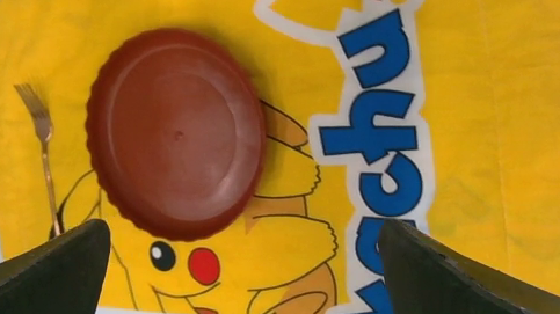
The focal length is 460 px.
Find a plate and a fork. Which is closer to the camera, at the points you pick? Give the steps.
Plate: at (175, 118), depth ≈ 38.4 cm
Fork: at (36, 107), depth ≈ 44.8 cm
Compare the depths: 38.4 < 44.8
Closer to the camera: plate
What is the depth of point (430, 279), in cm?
10.9
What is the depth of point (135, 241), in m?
0.429
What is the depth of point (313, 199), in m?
0.348
